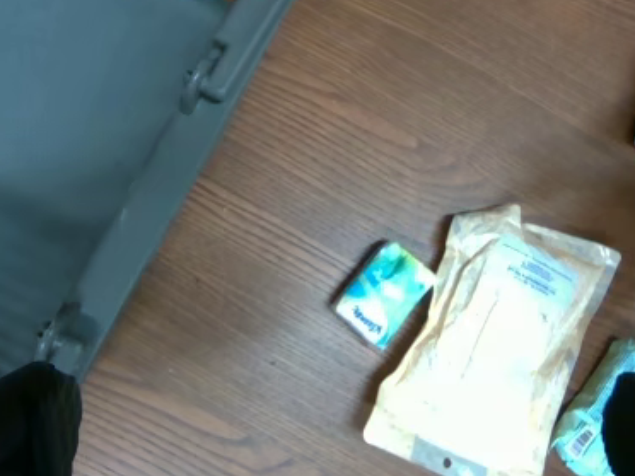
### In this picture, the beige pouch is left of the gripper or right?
Right

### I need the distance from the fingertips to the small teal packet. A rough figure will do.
~349 mm

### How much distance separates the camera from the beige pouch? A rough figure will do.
~436 mm

